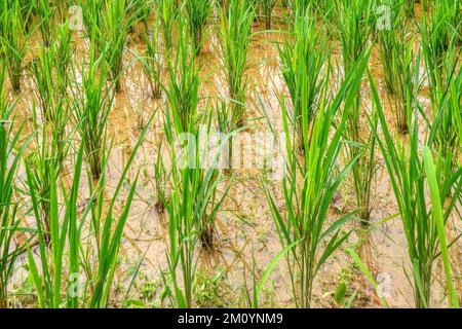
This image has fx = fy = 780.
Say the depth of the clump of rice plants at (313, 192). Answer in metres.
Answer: 1.455 metres.
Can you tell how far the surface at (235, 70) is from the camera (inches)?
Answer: 85.6 inches.
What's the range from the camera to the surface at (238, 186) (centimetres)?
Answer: 186.6 centimetres.
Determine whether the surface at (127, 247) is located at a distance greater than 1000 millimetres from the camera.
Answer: Yes.
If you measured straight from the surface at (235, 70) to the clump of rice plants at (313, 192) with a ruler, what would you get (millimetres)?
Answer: 797 millimetres.
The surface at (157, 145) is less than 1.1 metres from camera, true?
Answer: No.
